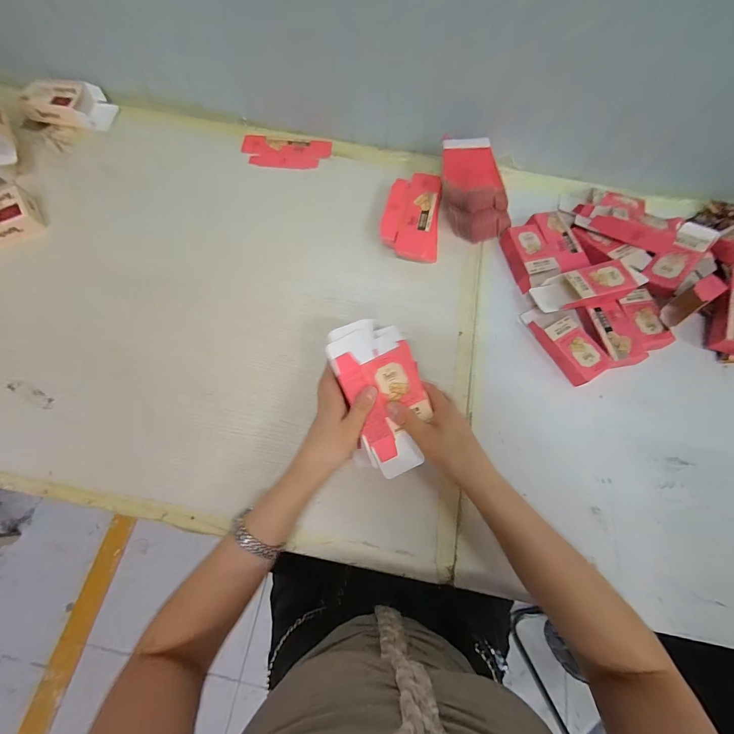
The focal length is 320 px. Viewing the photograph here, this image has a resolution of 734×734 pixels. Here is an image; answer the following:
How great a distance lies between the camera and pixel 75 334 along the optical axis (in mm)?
448

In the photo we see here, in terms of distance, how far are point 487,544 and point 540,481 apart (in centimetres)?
10.3

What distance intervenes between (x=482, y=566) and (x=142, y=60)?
97.1 cm

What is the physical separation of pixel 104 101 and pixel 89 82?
61 mm

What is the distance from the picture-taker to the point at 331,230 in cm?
53.0

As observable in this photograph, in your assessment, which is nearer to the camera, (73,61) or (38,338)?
(38,338)

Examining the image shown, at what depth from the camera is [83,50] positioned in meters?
0.58

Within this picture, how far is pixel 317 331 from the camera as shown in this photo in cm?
47.4

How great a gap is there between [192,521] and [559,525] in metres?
0.44

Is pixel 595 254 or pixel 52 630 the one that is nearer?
pixel 595 254

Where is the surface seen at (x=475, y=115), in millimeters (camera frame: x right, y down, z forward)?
(195, -451, 573)

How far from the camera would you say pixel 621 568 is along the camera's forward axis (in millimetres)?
379

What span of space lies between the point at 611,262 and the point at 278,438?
21.18 inches

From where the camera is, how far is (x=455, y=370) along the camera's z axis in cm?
46.1

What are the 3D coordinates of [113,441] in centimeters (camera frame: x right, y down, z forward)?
(-33.5, 9.8, 42.4)

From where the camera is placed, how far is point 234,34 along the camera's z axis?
53.5 centimetres

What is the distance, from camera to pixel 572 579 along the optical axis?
0.938ft

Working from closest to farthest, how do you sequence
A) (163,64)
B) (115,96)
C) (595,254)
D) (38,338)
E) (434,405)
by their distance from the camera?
1. (434,405)
2. (38,338)
3. (595,254)
4. (163,64)
5. (115,96)

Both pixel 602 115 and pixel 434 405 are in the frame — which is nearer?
pixel 434 405

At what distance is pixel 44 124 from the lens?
1.970 feet

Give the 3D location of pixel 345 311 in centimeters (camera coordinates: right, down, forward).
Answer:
(-3.2, -8.4, 48.4)

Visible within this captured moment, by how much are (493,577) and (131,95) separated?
1.01 m

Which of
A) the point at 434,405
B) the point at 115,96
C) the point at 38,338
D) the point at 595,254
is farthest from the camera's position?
the point at 115,96
